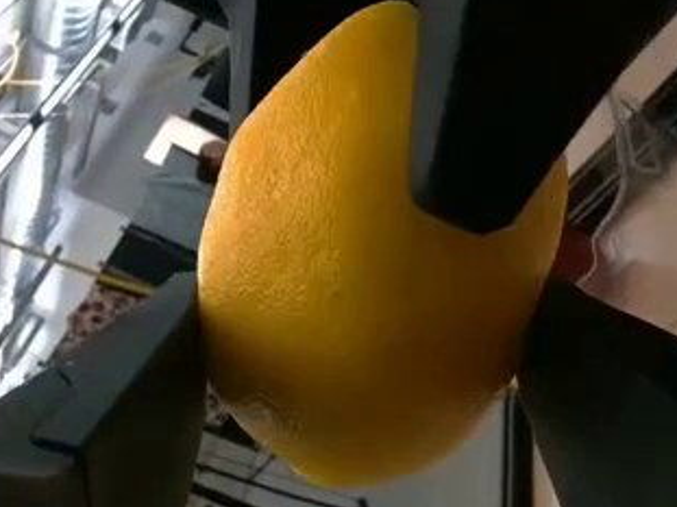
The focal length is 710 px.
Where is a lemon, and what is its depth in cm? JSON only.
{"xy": [366, 303], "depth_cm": 8.0}
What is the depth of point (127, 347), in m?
0.074
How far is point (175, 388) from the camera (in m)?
0.076
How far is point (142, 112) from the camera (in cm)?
550.3
